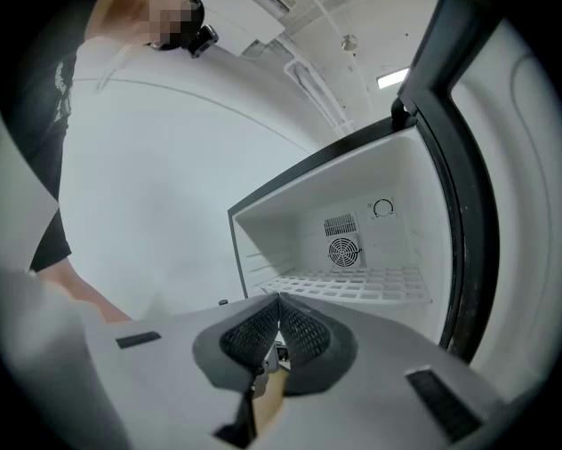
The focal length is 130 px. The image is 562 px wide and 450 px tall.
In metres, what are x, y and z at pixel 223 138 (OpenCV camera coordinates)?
(-0.340, -0.513, 0.681)

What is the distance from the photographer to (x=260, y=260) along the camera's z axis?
346 mm

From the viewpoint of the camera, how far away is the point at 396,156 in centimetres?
11.8

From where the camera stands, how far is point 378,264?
27.0 cm

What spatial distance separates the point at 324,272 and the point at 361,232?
0.475 ft

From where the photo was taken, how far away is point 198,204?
0.53 metres

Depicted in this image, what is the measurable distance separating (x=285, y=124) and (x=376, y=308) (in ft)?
5.54

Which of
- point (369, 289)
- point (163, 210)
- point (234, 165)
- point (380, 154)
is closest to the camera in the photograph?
point (380, 154)

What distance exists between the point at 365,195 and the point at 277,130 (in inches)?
48.45

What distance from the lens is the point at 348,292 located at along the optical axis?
0.20 metres

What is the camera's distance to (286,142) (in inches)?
47.74

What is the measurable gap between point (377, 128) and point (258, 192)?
0.20 meters

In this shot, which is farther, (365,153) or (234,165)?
(234,165)

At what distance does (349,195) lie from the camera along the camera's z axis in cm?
27.9

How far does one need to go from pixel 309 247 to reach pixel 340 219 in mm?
129

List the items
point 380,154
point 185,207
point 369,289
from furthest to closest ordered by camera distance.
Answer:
point 185,207, point 369,289, point 380,154

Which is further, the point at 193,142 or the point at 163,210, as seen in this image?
the point at 193,142

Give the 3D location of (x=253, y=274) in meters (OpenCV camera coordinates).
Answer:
(-0.069, 0.125, 0.326)

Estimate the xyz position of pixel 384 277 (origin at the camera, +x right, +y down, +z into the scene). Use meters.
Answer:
(0.201, 0.101, 0.213)

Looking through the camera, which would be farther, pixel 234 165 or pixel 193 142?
pixel 234 165

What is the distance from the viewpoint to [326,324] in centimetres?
6.2

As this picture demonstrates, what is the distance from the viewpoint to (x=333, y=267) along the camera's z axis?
34.9cm

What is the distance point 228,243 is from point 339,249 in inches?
18.76
